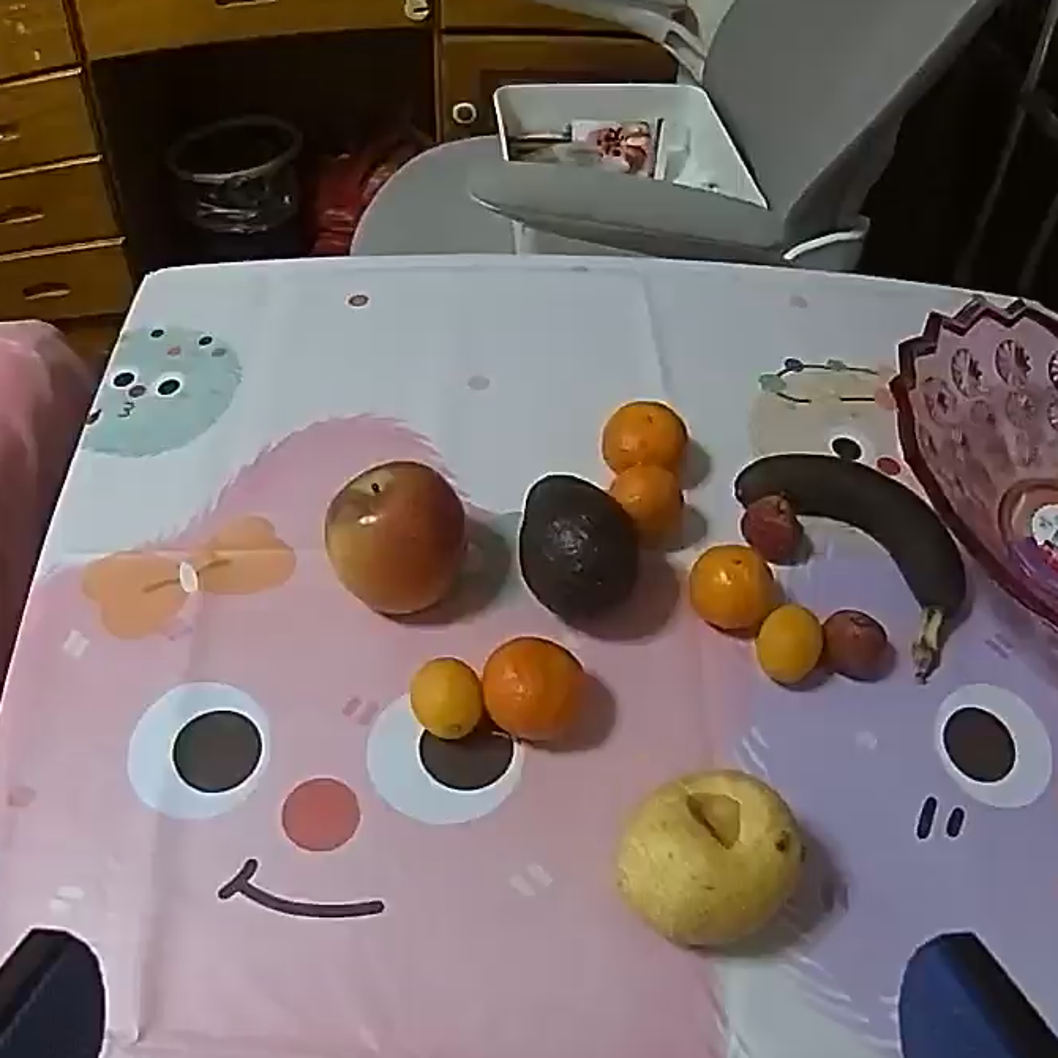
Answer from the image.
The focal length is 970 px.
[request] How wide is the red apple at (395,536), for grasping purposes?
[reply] 6.4 cm
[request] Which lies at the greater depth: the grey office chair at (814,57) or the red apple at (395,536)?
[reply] the grey office chair
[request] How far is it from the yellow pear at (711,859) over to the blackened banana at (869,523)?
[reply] 23.5 cm
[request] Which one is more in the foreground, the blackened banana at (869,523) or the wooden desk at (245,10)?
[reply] the blackened banana
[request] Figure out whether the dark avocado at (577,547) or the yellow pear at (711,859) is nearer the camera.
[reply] the yellow pear
